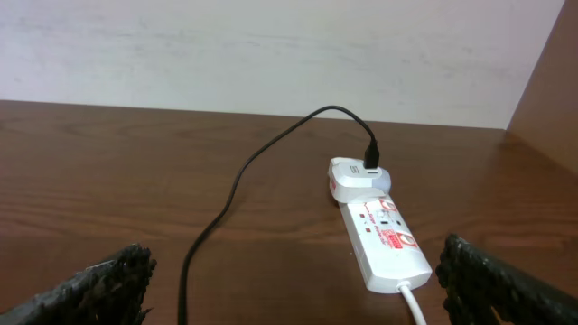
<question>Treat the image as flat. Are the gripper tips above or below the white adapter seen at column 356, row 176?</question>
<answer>The gripper tips appear below the white adapter seen at column 356, row 176 in the image.</answer>
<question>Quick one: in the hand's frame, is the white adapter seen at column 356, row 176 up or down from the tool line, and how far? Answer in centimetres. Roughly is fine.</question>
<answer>Move 9 centimetres down.</answer>
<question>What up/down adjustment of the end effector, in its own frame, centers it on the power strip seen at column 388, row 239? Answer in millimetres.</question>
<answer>Shift 124 millimetres down.</answer>
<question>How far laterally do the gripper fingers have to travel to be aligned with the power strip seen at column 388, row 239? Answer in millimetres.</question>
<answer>Around 103 millimetres to the right.</answer>
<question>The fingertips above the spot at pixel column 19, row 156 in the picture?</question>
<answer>No.</answer>
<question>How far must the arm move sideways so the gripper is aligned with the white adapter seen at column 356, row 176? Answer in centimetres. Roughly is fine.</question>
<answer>Something like 8 centimetres to the right.</answer>
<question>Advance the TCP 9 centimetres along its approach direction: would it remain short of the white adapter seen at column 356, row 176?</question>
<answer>Yes.</answer>
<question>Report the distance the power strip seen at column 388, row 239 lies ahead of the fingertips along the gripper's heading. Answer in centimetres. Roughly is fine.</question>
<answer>It's 16 centimetres.</answer>
